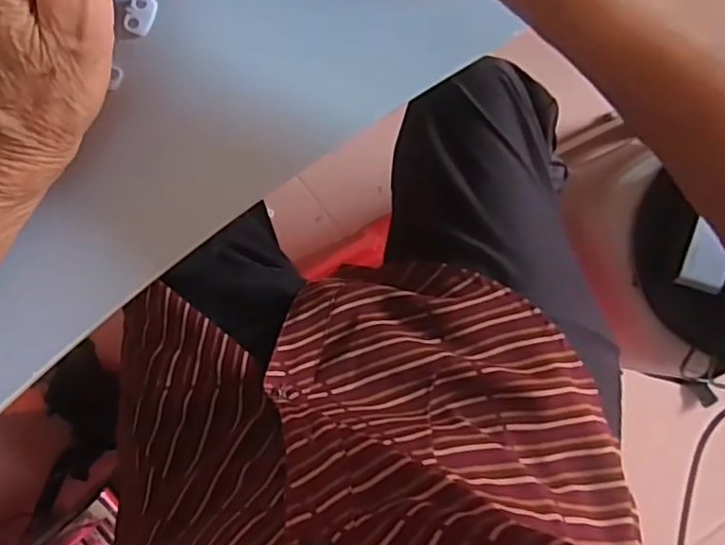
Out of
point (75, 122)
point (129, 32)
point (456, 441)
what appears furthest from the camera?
point (456, 441)

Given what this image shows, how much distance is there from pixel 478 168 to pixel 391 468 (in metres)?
0.270

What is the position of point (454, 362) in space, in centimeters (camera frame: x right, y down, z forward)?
(5.7, 5.8, 44.4)

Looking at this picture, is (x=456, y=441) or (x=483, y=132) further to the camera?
(x=483, y=132)

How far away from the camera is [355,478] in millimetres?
325

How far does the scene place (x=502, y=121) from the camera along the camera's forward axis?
528mm

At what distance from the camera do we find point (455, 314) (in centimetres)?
46.3

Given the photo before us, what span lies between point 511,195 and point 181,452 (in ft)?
1.030

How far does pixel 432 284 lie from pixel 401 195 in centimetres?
10.6

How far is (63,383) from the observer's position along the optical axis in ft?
3.034

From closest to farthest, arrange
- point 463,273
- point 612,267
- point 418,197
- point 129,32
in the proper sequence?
point 129,32, point 463,273, point 418,197, point 612,267

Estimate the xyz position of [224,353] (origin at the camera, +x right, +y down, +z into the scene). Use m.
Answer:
(-0.104, 0.058, 0.444)

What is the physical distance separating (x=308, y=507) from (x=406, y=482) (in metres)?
0.054

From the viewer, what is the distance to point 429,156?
0.528 m

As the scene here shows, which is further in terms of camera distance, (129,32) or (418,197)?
(418,197)

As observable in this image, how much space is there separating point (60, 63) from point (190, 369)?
0.952ft

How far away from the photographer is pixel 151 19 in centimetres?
26.2

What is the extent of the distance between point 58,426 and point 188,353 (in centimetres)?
63.6

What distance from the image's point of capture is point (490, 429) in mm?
430

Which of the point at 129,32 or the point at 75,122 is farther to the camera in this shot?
the point at 129,32

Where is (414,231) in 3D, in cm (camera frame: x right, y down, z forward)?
(3.8, -3.6, 51.4)

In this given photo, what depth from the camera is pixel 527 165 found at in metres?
0.523

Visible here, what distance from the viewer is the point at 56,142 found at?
20.8 cm
